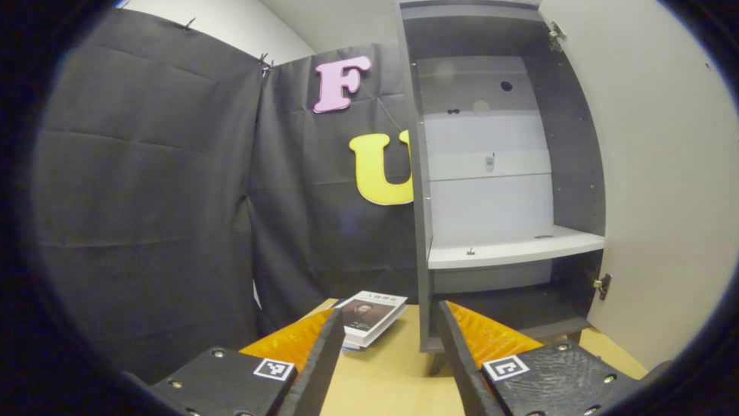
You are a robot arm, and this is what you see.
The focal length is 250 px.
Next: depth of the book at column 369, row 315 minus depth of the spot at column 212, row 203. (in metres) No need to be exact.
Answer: -0.27
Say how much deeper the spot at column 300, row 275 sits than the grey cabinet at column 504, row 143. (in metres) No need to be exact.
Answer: 0.48
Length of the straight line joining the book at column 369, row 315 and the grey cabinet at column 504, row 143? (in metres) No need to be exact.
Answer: 0.67
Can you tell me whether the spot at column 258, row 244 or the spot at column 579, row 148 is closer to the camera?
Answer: spot at column 579, row 148
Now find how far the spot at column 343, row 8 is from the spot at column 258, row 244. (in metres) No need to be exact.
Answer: 2.37
